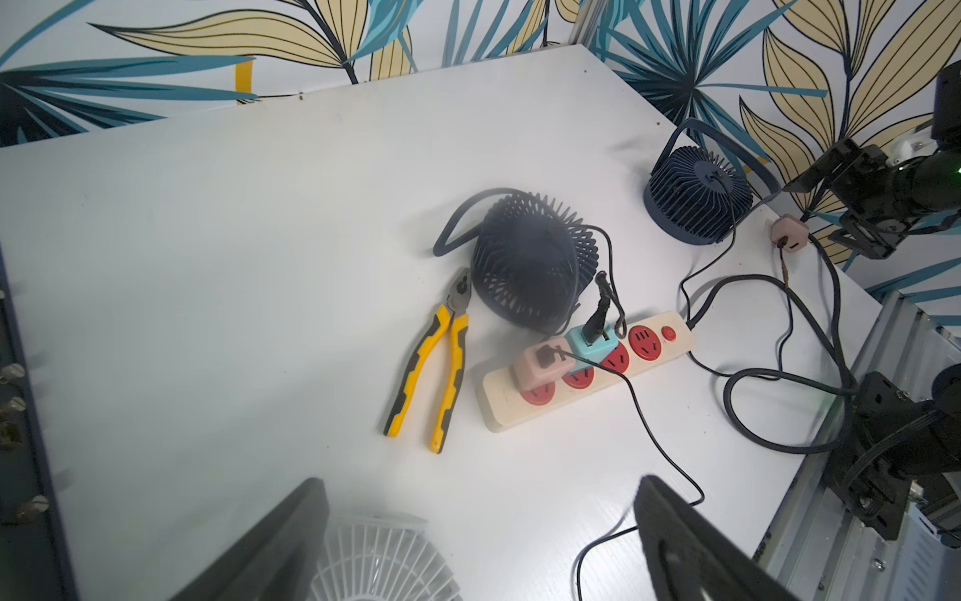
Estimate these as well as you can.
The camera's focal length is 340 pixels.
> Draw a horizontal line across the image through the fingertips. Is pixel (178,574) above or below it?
below
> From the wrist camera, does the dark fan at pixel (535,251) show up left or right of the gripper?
right
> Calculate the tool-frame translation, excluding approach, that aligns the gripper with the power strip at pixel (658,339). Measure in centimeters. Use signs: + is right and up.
[19.1, -11.0]
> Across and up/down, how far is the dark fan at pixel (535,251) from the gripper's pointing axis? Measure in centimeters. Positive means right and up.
[5.6, -2.4]
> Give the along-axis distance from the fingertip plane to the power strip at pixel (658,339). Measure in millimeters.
240
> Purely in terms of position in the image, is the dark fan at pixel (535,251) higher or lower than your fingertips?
higher
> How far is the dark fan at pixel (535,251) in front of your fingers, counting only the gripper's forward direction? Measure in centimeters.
25.8
